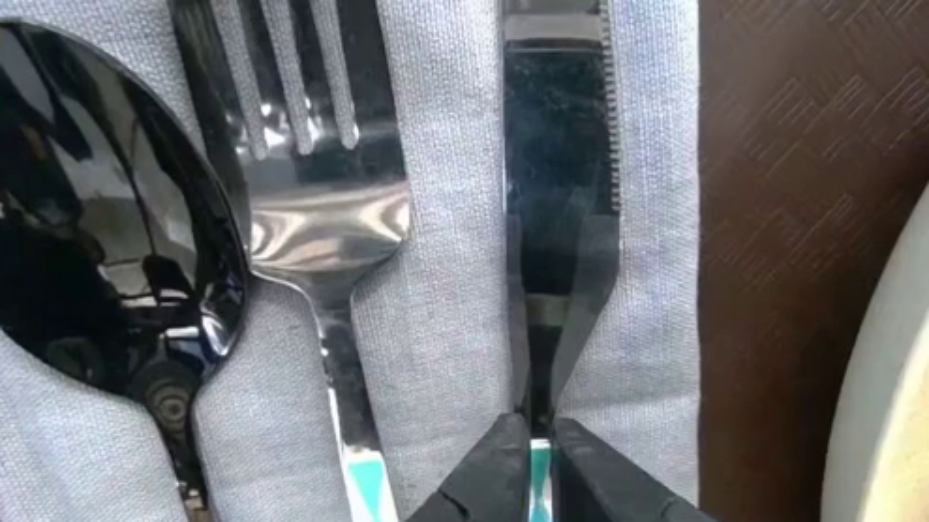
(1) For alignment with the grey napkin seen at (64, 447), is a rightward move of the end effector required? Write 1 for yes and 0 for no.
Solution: 0
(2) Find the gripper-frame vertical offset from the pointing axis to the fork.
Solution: up by 5.4 cm
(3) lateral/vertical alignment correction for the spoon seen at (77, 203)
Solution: left by 6.3 cm; up by 4.6 cm
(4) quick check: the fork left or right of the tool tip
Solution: left
